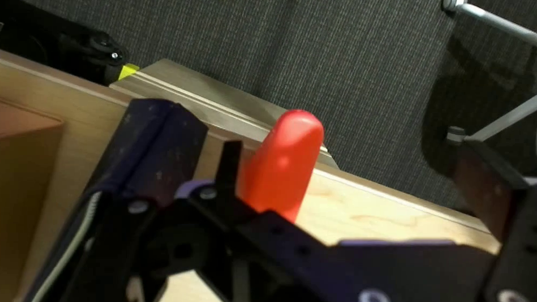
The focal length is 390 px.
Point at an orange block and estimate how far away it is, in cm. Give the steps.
Pixel: (284, 165)
Edges: (254, 152), (312, 171)
Span in the image = √((312 − 254)² + (171 − 152)²) = 61 px
Real span ≈ 4.6 cm
Depth = focal length × real span / span in the image = 390 × 4.6 / 61 = 29.4 cm
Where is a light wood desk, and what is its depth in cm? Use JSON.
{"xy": [395, 208], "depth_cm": 33.2}
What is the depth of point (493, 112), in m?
1.155
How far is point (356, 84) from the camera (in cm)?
109.6
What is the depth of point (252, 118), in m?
0.763
